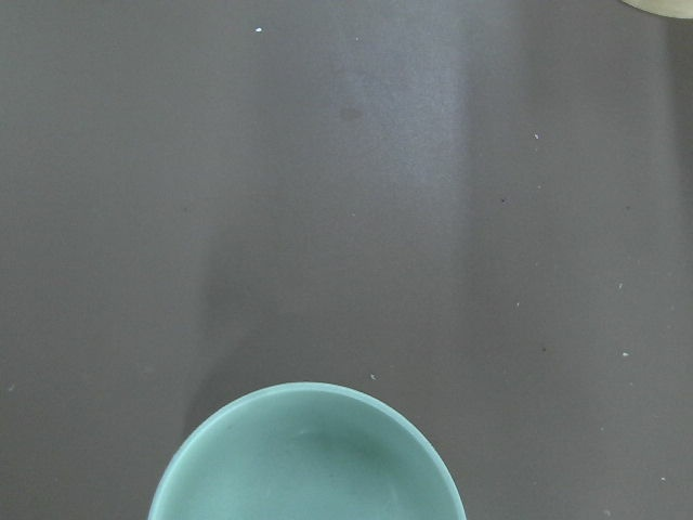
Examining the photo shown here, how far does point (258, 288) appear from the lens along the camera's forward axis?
28.4 cm

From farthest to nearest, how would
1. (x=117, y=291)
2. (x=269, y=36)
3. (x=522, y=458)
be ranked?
(x=269, y=36) → (x=117, y=291) → (x=522, y=458)

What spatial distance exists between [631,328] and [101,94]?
339 millimetres

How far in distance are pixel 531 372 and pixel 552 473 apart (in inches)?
2.06

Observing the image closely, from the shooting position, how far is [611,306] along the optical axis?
0.274 meters

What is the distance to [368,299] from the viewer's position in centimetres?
28.0

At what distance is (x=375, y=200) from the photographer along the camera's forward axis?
0.954ft

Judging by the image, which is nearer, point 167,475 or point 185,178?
point 167,475

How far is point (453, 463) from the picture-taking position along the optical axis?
0.864 ft

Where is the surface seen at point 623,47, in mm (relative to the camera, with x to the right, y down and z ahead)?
(166, -128, 302)

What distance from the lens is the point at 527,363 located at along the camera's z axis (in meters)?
0.271

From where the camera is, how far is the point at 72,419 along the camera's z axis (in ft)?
0.899

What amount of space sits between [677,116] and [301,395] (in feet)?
0.877

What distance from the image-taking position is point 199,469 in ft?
0.753

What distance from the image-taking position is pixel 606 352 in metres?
0.270

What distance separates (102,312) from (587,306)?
0.271m

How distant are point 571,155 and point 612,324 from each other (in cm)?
9.9

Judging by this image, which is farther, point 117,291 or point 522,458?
point 117,291

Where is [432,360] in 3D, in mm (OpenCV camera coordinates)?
(46, 56, 273)

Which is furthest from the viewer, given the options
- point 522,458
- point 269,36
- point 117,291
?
point 269,36

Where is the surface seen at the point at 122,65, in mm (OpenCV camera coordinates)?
(-140, -120, 312)

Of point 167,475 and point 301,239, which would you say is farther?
point 301,239

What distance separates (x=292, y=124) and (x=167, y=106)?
78 mm
